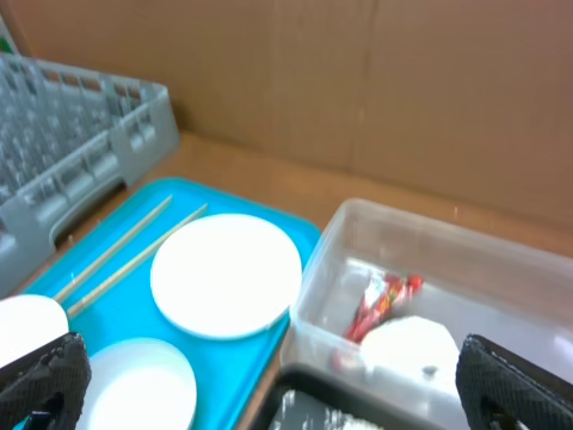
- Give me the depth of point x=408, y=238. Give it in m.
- Depth: 0.445 m.
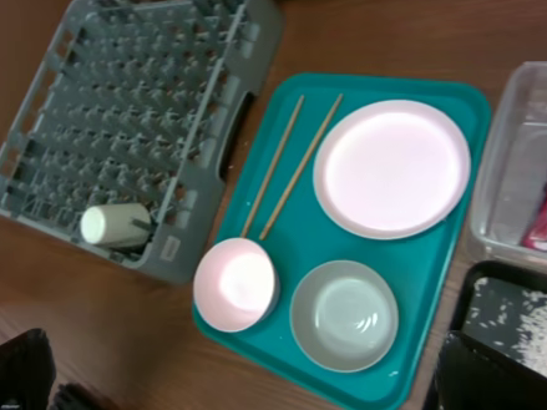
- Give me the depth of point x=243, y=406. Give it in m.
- Depth: 0.513 m.
